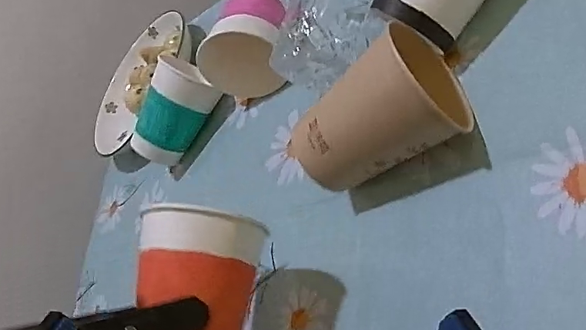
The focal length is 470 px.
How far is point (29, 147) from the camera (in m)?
0.815
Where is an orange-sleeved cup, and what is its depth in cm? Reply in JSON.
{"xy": [192, 250], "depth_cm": 22.6}
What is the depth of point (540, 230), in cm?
19.2
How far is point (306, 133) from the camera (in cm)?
26.2
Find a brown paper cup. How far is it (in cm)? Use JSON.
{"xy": [398, 101], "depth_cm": 21.4}
